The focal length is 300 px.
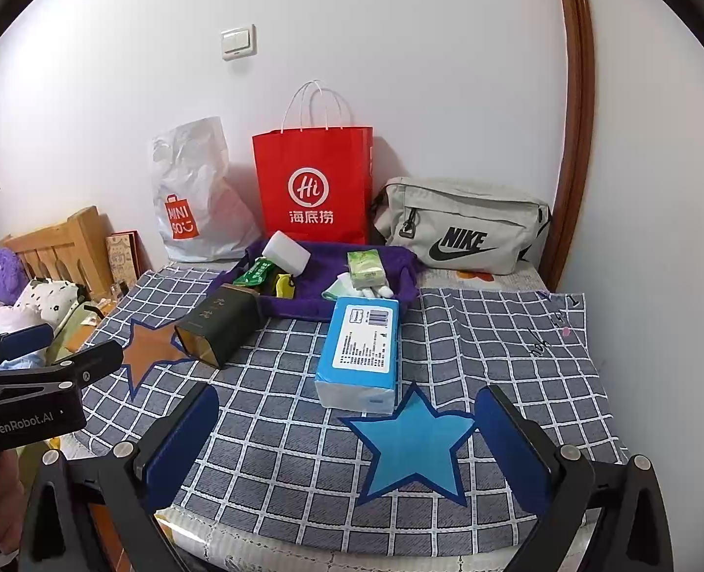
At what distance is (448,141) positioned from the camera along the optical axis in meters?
0.609

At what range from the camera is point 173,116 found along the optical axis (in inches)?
24.34

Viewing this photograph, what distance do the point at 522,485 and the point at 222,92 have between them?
835 mm

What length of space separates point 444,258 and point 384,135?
30.8 cm

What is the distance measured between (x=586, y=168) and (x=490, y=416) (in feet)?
2.393

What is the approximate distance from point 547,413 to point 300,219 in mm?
574

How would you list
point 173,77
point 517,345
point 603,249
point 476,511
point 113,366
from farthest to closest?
1. point 173,77
2. point 603,249
3. point 517,345
4. point 476,511
5. point 113,366

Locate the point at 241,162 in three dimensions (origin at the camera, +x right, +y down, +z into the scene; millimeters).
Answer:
(-277, -316, 686)

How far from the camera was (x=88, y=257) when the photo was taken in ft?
2.515

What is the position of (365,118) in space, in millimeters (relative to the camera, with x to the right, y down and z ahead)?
(32, -375, 606)

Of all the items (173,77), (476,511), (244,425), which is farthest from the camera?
(173,77)

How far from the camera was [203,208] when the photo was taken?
0.545 meters

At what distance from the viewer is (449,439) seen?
29.4 cm

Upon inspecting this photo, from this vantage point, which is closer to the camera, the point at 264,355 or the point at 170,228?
the point at 264,355

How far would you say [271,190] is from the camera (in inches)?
23.71

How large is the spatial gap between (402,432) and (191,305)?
0.439 metres

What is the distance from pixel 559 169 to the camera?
1.934ft

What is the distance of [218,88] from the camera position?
22.82 inches

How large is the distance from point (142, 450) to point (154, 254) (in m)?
1.031

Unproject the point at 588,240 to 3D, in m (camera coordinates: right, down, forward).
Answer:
(0.552, -0.113, 0.543)

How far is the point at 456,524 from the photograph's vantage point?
0.215 meters

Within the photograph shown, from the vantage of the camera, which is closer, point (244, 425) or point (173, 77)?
point (244, 425)

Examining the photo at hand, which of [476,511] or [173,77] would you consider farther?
[173,77]
